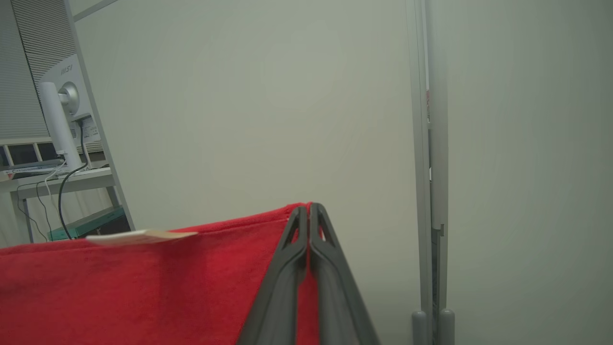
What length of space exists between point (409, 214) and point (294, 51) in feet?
1.591

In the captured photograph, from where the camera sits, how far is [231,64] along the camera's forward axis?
0.615 metres

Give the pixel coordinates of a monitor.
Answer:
(62, 95)

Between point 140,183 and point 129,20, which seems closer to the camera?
point 129,20

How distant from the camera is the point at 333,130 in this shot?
0.588 metres

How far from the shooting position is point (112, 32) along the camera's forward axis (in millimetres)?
664

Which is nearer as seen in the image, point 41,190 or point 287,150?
point 287,150

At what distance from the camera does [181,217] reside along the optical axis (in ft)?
2.581

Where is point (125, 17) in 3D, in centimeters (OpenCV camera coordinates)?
(-50.6, -48.6, 64.0)

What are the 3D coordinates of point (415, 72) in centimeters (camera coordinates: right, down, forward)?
(23.5, -25.6, 50.7)

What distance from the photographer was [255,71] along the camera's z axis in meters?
0.602

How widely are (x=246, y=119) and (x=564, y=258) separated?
0.823 metres

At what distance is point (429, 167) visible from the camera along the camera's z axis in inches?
21.61

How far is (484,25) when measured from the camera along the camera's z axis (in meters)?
0.447

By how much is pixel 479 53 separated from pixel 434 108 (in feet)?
0.412

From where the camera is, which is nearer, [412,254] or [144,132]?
[412,254]

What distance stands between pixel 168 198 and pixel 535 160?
982 millimetres

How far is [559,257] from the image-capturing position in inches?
19.94
